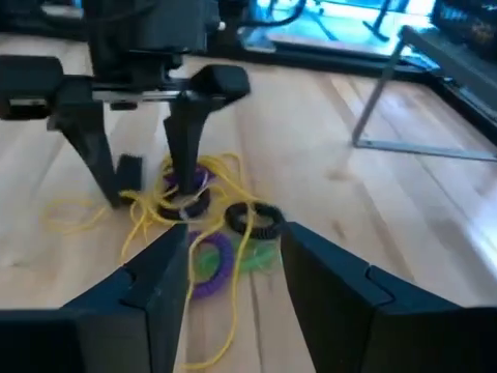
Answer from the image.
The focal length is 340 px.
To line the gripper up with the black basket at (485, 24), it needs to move twenty centimetres to the right.
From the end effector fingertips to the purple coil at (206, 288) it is twelve centimetres.
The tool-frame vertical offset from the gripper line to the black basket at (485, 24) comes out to eight centimetres up.
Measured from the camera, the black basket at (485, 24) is twenty-six centimetres away.
